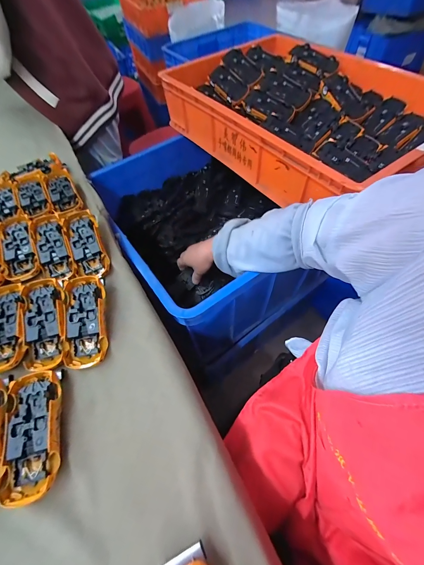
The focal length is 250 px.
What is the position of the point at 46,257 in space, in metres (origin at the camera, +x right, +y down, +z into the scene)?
(-0.277, -0.041, 0.416)

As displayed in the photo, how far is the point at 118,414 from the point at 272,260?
1.020 feet

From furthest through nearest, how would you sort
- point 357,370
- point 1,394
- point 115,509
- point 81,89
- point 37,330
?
point 81,89 → point 37,330 → point 1,394 → point 115,509 → point 357,370

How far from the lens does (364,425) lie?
0.701 ft

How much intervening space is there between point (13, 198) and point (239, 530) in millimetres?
641

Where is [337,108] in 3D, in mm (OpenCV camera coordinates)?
(277, -386, 551)

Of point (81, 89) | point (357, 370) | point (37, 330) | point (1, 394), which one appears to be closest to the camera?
point (357, 370)

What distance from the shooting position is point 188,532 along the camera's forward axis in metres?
0.24

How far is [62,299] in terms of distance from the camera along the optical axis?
0.37 m

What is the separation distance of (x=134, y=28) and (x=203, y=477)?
2315 mm

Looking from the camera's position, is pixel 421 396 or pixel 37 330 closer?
pixel 421 396

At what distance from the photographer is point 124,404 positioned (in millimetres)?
308

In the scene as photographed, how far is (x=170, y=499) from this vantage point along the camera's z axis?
0.850 ft

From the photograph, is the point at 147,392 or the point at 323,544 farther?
the point at 323,544

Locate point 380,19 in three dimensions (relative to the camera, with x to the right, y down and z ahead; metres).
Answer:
(1.167, -1.825, 1.723)

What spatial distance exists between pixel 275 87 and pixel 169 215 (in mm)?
393

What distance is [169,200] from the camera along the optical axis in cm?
72.2

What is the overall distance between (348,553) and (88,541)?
0.33 metres

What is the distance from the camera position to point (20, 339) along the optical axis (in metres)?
0.35

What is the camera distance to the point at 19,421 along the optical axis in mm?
284

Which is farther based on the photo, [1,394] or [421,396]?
[1,394]

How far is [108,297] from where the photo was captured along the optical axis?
39.5cm

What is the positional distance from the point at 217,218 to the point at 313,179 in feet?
1.12
